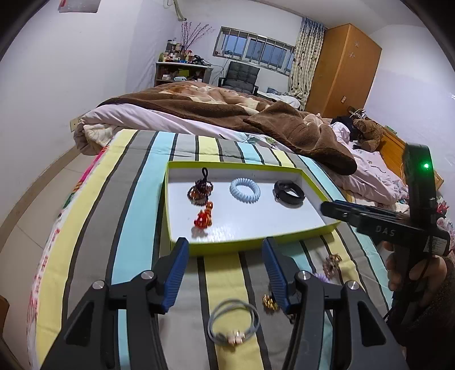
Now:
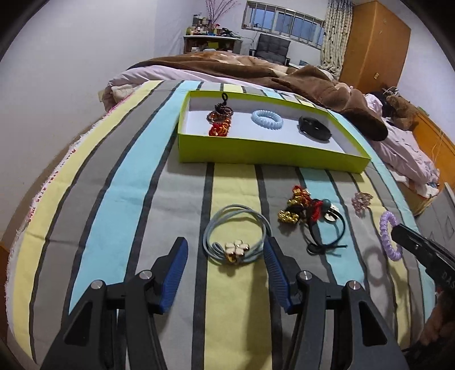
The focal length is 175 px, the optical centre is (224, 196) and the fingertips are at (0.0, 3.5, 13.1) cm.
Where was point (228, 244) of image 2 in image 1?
[229, 334]
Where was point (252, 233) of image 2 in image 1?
[244, 319]
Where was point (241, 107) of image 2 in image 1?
[219, 175]
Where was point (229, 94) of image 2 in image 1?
[208, 166]
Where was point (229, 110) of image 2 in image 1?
[210, 185]
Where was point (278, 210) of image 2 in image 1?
[262, 295]
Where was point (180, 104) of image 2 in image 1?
[159, 175]
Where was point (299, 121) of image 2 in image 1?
[275, 187]
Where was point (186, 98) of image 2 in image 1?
[166, 170]
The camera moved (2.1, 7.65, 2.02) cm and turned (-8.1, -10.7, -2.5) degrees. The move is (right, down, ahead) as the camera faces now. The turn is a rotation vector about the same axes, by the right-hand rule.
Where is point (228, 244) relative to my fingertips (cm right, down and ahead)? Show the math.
Match in image 1: (229, 334)
Lens distortion: too large to triangulate
Depth ≈ 11.9 cm
Right of the camera = (x - centre x) * depth / focal length = (228 - 224) * 11.9 / 175 = 0.3 cm
Down from the camera = (y - centre y) * depth / focal length = (244 - 196) * 11.9 / 175 = 3.3 cm
From the fingertips = (right, down, depth) - fingertips = (0.3, 3.3, 11.9) - (0.0, 3.5, 13.1) = (0.3, -0.2, -1.2) cm
If I closed now, would that point be between the fingertips? yes
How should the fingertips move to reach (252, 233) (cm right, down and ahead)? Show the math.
Match in image 1: (244, 319)
Lens distortion: too large to triangulate
Depth ≈ 13.9 cm
Right of the camera = (x - centre x) * depth / focal length = (252 - 224) * 13.9 / 175 = 2.2 cm
Down from the camera = (y - centre y) * depth / focal length = (233 - 196) * 13.9 / 175 = 2.9 cm
From the fingertips = (right, down, depth) - fingertips = (2.2, 2.9, 13.9) - (0.0, 3.5, 13.1) = (2.2, -0.6, 0.8) cm
If I closed now, would that point be between the fingertips? maybe
